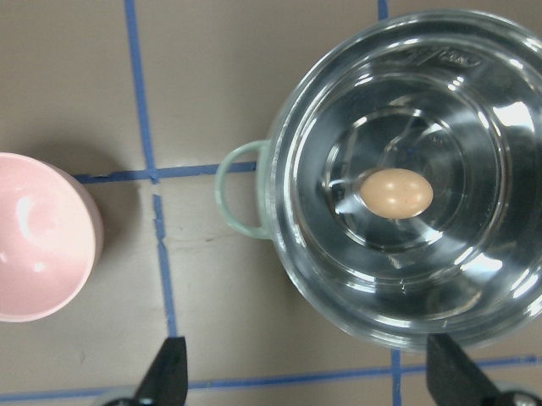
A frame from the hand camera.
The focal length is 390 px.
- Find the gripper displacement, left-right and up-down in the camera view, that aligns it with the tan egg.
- 8.7 cm right / 4.7 cm up
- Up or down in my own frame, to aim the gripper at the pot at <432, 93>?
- Up
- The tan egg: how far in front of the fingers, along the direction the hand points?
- 17.1 cm
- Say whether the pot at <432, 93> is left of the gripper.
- Nope
